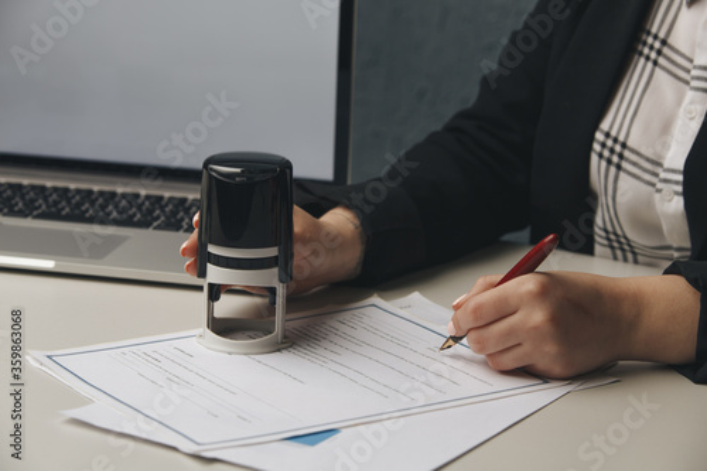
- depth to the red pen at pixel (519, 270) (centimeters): 61.4
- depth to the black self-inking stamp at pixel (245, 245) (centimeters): 60.3
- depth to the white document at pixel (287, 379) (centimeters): 57.6
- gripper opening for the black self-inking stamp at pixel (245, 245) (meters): 0.048
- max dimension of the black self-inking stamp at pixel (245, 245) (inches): 4.0
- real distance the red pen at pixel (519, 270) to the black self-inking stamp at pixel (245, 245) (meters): 0.143
